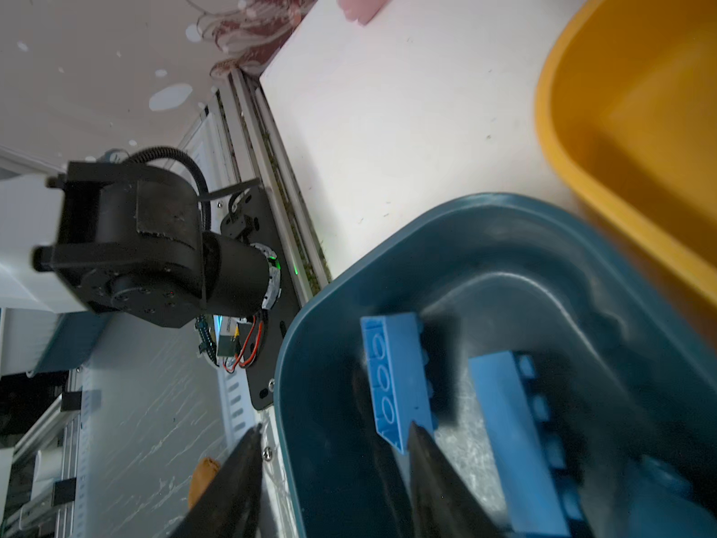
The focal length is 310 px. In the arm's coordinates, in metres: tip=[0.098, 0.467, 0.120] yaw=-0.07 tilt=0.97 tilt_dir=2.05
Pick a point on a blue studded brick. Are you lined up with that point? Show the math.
Blue studded brick: at (397, 376)
Where the gripper would land if it went straight down: (447, 414)
Error right in the picture ~ -0.011 m
Error up in the picture ~ 0.019 m
Picture right, in the arm's axes = (cos(yaw), sin(yaw)) = (cos(-0.07), sin(-0.07)) = (0.998, -0.070)
Picture up, in the arm's axes = (-sin(yaw), cos(yaw)) = (0.070, 0.998)
Move = error right * picture right + error up * picture up = -0.011 * (0.998, -0.070) + 0.019 * (0.070, 0.998) = (-0.010, 0.020) m
New position = tip + move = (0.098, 0.467) + (-0.010, 0.020) = (0.088, 0.487) m
Length of the move = sqrt((-0.010)**2 + 0.020**2) = 0.022 m
Lined up (within 0.02 m)? 0.022 >= 0.02, so no
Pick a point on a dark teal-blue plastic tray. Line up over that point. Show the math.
Dark teal-blue plastic tray: at (373, 264)
Where the gripper would land if it went straight down: (447, 414)
Error right in the picture ~ -0.009 m
Error up in the picture ~ 0.069 m
Picture right, in the arm's axes = (cos(yaw), sin(yaw)) = (cos(-0.07), sin(-0.07)) = (0.998, -0.070)
Picture up, in the arm's axes = (-sin(yaw), cos(yaw)) = (0.070, 0.998)
Move = error right * picture right + error up * picture up = -0.009 * (0.998, -0.070) + 0.069 * (0.070, 0.998) = (-0.004, 0.069) m
New position = tip + move = (0.098, 0.467) + (-0.004, 0.069) = (0.094, 0.536) m
Length of the move = sqrt((-0.004)**2 + 0.069**2) = 0.069 m
Lined up before moving (within 0.02 m)? 0.069 >= 0.02, so no
